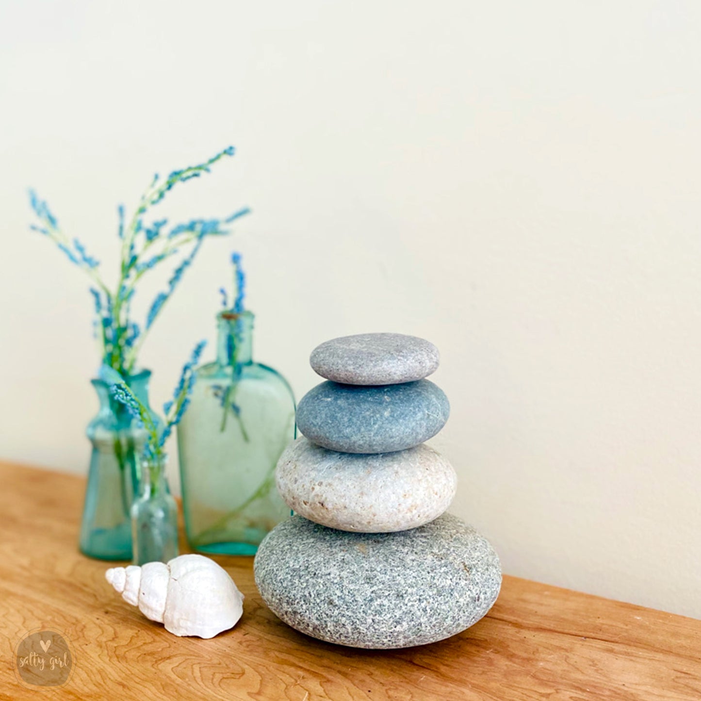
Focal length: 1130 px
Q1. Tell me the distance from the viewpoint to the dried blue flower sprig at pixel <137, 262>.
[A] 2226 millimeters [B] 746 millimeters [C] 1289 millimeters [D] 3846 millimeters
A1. B

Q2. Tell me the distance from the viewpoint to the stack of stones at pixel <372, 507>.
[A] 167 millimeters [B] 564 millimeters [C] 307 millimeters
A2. B

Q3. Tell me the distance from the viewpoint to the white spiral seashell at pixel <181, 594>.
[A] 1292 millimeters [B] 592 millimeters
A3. B

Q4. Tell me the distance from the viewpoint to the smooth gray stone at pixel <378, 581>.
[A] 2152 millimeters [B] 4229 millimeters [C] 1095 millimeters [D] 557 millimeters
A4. D

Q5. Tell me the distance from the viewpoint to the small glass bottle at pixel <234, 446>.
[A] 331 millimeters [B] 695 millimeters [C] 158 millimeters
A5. B

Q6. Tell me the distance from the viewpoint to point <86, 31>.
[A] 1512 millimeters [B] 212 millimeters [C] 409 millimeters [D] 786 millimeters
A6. D

